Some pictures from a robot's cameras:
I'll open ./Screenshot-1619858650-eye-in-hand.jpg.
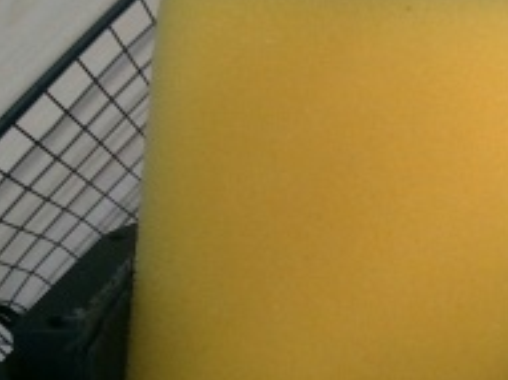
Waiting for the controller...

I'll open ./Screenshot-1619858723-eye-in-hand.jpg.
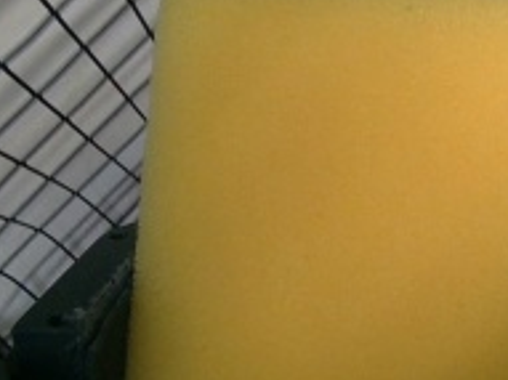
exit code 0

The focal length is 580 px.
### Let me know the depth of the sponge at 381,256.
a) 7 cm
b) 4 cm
a)

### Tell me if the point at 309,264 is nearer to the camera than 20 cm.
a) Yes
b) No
a)

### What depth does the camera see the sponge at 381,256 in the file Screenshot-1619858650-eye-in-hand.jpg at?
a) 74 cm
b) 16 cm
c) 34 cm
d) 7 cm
d)

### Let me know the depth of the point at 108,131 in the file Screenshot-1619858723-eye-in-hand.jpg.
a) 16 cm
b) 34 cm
a)

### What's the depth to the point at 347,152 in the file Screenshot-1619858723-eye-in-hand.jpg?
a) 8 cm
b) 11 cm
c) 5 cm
a)

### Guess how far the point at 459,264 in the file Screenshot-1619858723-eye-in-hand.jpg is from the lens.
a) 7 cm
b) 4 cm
a)

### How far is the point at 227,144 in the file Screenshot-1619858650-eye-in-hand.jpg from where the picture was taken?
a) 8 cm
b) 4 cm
a)

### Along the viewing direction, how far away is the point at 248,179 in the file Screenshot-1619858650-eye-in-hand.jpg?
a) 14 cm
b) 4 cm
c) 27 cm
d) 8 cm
d)

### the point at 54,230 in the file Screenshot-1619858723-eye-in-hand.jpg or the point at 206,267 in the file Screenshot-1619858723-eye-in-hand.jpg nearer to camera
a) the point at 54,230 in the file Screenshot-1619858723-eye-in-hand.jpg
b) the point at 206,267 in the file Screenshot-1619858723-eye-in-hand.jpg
b)

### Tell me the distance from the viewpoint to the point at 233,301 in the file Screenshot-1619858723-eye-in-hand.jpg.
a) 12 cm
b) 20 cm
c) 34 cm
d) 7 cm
d)

